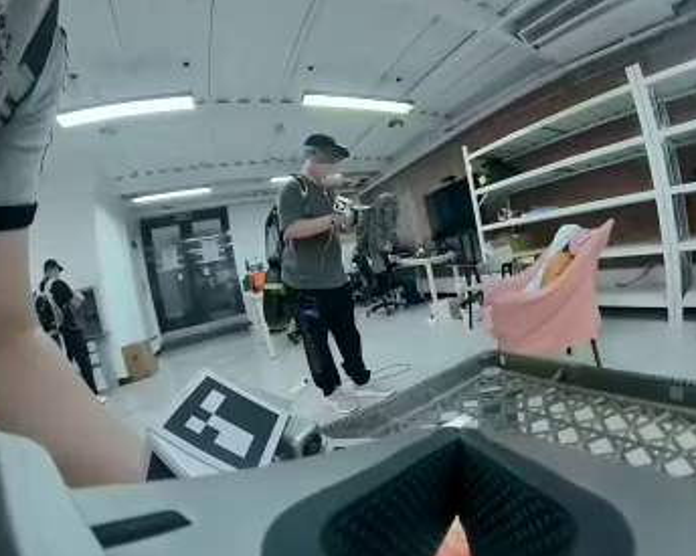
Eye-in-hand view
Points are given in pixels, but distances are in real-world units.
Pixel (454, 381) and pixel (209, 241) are five hundred seventy-eight centimetres apart.
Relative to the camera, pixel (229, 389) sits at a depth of nineteen centimetres.
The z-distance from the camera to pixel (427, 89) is two hundred eighty-nine centimetres.
